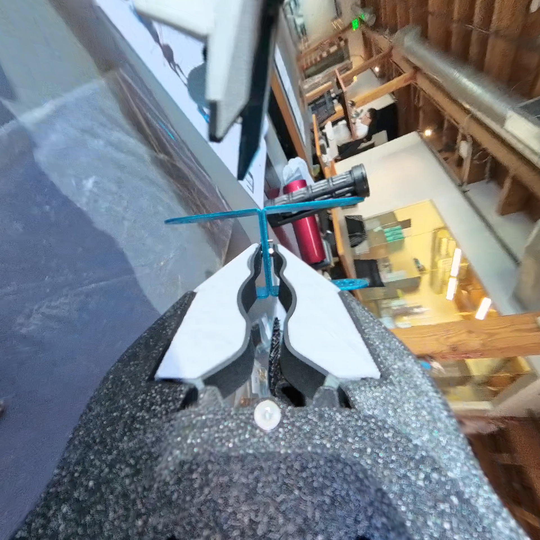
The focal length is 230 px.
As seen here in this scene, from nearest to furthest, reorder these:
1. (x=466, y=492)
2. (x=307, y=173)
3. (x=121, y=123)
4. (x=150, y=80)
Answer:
(x=466, y=492) → (x=121, y=123) → (x=150, y=80) → (x=307, y=173)

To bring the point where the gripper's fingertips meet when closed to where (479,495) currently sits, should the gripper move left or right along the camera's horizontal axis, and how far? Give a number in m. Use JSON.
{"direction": "right", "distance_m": 0.041}

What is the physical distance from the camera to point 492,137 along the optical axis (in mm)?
3270

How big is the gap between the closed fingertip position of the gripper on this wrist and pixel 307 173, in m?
0.542

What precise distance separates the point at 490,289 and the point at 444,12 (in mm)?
4845

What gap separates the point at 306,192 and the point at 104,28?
0.298 m

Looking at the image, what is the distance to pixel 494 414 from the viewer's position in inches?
188.00

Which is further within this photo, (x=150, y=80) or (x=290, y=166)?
(x=290, y=166)

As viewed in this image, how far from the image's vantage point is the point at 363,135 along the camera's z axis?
3.678 m

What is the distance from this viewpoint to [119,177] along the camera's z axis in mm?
170

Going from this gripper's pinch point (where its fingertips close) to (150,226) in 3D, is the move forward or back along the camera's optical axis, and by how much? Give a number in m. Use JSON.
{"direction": "forward", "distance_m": 0.034}

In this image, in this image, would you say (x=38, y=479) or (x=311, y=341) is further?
(x=38, y=479)

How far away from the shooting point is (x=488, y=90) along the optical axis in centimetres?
307.5

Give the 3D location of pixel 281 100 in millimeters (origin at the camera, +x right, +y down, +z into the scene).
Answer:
(47, -669, 896)

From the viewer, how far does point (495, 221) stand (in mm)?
4016

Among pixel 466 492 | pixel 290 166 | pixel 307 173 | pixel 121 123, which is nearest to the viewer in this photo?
pixel 466 492

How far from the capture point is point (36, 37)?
0.141 meters

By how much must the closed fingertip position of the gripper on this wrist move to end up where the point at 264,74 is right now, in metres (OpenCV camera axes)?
(-0.003, -0.118, 0.003)

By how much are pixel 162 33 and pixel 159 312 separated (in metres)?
0.316

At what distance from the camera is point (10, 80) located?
4.88 inches

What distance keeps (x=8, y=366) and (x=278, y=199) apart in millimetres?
391

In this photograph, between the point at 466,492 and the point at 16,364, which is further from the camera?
the point at 16,364

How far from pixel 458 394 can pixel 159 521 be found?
6246 mm

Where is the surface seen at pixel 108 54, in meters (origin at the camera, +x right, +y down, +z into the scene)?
(-0.133, -0.177, 0.186)

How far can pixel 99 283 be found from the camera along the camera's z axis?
0.141m

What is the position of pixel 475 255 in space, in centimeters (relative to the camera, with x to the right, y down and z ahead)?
(351.6, -24.8, 388.3)

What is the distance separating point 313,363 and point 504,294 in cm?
480.9
